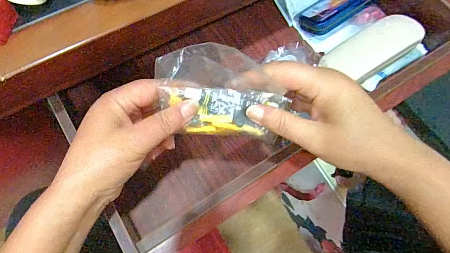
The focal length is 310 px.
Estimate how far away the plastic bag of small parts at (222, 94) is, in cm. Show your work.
Edge pixels: (159, 88), (290, 100)
Real size ≈ 11.4 cm
Size in the image = √((290 - 159)² + (100 - 88)²) = 132 px
Distance = focal length · real size / size in the image = 310 · 11.4 / 132 = 26.8 cm
